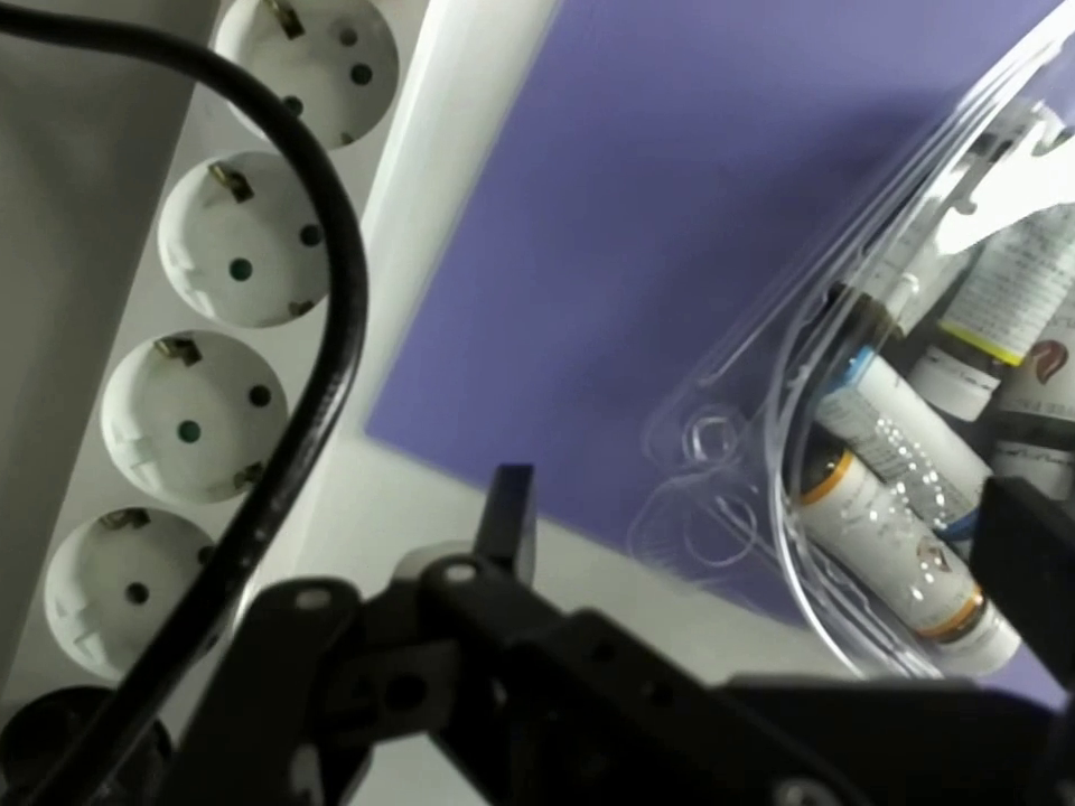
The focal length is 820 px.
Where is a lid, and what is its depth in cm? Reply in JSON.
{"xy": [952, 384], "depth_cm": 22.5}
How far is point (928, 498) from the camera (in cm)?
22.7
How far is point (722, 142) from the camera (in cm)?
23.8
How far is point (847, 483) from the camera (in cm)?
22.2
